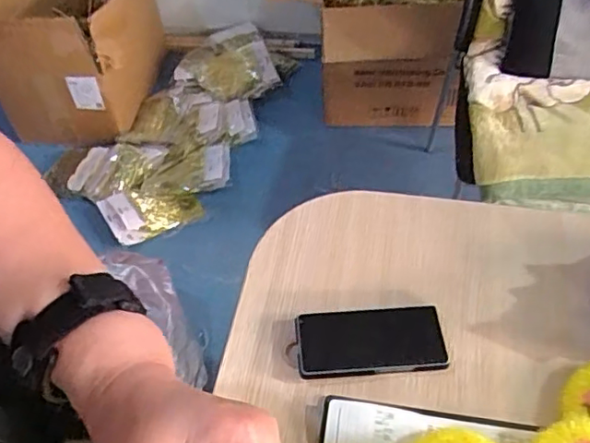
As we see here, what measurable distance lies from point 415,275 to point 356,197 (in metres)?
0.143

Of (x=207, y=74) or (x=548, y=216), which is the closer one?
(x=548, y=216)

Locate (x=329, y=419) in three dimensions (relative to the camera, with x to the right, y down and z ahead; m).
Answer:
(0.036, 0.205, 0.603)

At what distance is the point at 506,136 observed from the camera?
1176 millimetres

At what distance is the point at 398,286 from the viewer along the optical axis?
701 mm

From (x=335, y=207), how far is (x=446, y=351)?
241mm

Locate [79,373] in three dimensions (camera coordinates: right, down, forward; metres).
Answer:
(-0.107, 0.075, 0.289)

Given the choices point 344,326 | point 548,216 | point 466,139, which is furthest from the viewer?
point 466,139

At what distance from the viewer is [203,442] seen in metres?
0.245

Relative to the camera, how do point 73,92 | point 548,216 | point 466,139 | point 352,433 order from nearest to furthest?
1. point 352,433
2. point 548,216
3. point 466,139
4. point 73,92

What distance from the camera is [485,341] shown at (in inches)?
25.98

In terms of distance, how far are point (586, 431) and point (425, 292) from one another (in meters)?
0.218

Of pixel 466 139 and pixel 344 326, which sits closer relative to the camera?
pixel 344 326

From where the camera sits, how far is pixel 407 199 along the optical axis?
2.582 ft

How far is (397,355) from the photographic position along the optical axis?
25.09 inches

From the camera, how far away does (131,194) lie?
1.681 meters

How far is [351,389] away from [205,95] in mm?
1414

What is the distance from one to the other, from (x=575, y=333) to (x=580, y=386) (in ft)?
0.244

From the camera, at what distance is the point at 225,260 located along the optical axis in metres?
1.500

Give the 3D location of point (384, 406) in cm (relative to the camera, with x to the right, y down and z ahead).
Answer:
(9.2, 18.9, 59.4)

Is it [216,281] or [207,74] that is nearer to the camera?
[216,281]

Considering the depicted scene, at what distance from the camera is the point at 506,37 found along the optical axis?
4.348 ft

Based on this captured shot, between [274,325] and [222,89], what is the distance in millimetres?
1337
